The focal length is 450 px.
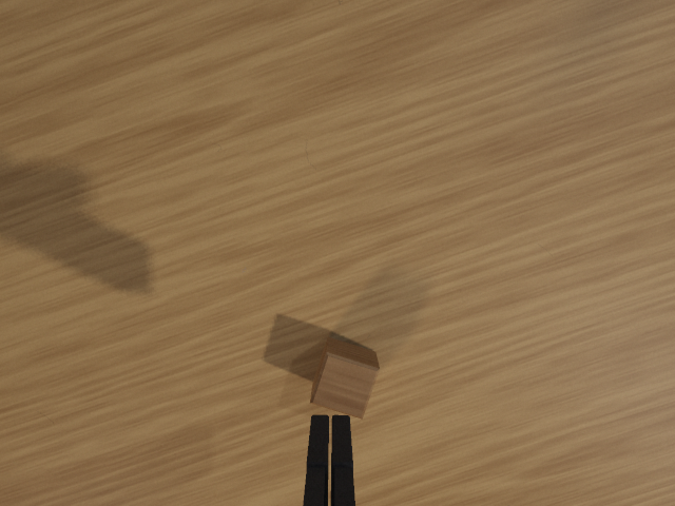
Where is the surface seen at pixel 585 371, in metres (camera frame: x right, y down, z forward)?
(0.146, 0.070, 0.267)

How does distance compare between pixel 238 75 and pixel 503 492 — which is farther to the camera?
pixel 503 492

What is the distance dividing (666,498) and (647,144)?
0.213 meters

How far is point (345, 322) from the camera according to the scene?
0.866ft

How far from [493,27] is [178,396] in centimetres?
27.4

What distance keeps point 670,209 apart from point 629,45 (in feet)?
0.305

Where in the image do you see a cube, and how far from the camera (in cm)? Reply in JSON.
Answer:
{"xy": [345, 377], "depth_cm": 23.7}

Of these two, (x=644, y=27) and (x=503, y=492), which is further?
(x=503, y=492)

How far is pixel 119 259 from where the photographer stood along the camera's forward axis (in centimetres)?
26.0

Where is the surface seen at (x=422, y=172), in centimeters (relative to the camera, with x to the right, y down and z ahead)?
(4.8, -4.5, 25.4)

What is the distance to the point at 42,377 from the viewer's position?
269mm

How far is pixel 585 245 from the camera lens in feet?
0.847

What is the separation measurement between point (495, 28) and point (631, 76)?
79mm

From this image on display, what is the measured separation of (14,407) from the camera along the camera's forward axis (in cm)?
27.1

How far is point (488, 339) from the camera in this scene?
265 mm

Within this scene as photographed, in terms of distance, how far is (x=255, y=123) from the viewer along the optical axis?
0.251 metres

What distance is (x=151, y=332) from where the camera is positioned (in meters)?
0.265
